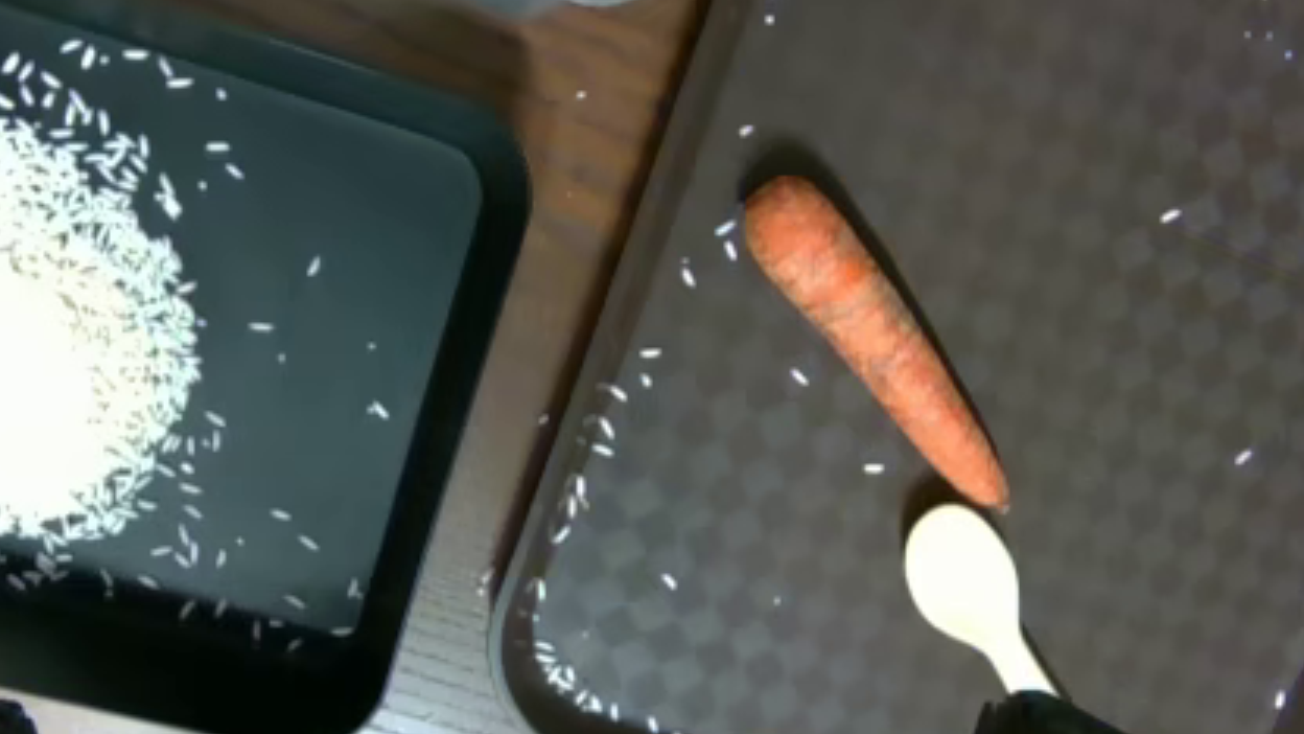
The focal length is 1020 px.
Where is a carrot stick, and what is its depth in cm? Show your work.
Pixel: (819, 265)
Edges: (853, 369), (916, 322)
Apparent span = sqrt((916 - 853)^2 + (369 - 322)^2) = 79 px
True span ≈ 2.3 cm
Distance = focal length * true span / apparent span = 1020 * 2.3 / 79 = 29.7 cm
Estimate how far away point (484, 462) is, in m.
0.319
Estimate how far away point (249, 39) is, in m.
0.286
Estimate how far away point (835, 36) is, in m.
0.302
